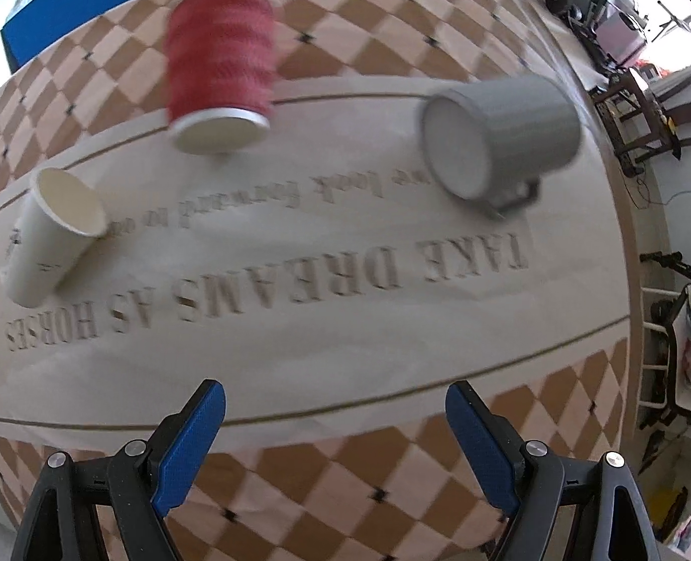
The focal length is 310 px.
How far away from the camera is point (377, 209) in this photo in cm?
21.4

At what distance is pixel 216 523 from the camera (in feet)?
0.599

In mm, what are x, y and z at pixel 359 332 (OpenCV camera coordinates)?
(10, 35, 208)

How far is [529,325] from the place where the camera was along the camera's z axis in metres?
0.226

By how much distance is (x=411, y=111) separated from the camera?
0.223 meters

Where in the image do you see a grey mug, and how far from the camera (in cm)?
(500, 135), 14.6 cm

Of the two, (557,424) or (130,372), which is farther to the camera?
(557,424)

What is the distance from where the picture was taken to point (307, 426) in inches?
7.83

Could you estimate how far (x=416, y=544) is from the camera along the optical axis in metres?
0.202

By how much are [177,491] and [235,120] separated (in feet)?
0.572

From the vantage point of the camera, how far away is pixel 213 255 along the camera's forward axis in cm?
19.8

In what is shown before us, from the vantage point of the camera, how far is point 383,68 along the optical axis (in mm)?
223

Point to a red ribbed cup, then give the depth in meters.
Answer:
[222, 69], 0.140 meters

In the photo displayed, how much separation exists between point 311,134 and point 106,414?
0.275 m

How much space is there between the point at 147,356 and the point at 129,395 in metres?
0.039

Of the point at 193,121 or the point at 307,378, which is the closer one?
the point at 193,121

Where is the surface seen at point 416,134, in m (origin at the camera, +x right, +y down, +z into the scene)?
(0.056, -0.116, 0.222)

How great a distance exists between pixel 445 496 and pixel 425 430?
0.249ft
